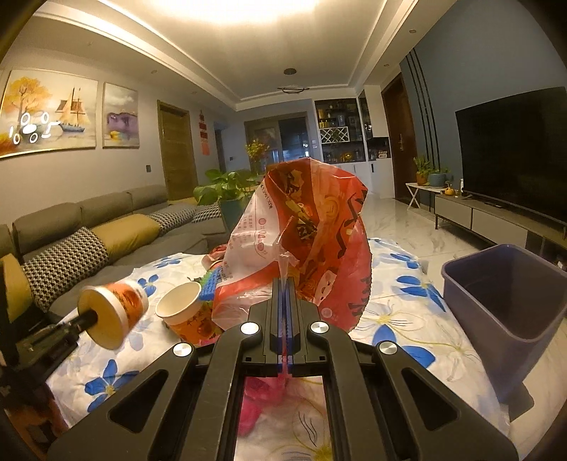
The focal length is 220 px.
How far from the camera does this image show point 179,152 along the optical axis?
302.3 cm

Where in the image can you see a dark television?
(513,149)

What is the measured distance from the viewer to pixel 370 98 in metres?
3.632

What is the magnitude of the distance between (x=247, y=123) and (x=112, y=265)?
4.702m

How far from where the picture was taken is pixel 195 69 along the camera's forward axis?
244.6 centimetres

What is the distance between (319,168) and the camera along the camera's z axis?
0.146m

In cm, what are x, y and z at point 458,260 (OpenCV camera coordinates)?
(30.4, 4.8, 28.7)

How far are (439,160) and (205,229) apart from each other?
287.9cm

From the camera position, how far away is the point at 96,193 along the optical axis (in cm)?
147.6

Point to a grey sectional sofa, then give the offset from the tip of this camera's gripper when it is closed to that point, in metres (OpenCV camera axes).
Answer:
(106, 208), offset (-1.515, -0.248, 1.295)

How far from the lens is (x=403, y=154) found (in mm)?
3391

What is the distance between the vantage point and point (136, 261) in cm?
116.3

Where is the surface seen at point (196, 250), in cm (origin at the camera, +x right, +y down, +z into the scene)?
(-63.5, 13.1, 152.5)

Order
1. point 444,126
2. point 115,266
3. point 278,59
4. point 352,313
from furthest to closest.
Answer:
point 278,59, point 444,126, point 115,266, point 352,313

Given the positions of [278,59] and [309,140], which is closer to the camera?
[278,59]

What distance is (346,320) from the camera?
5.09 inches

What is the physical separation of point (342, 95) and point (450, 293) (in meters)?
5.225

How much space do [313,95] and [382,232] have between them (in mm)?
3755

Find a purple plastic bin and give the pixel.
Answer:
[506, 301]

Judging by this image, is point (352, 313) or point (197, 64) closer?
point (352, 313)
